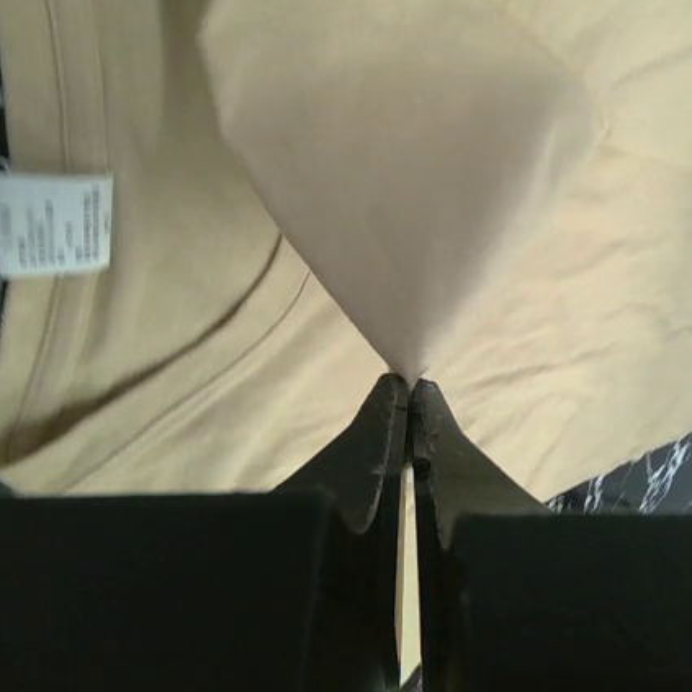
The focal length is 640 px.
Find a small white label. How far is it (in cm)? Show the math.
Pixel: (51, 221)
Endpoints: (51, 175), (51, 274)
Apparent size = 274 - 175 = 99 px
Real size ≈ 3.0 cm
Distance = focal length × real size / apparent size = 640 × 3.0 / 99 = 19.4 cm
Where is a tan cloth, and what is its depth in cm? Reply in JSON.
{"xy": [197, 365], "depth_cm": 23.7}
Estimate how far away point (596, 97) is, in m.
0.320
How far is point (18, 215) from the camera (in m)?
0.176
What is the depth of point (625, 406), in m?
0.481
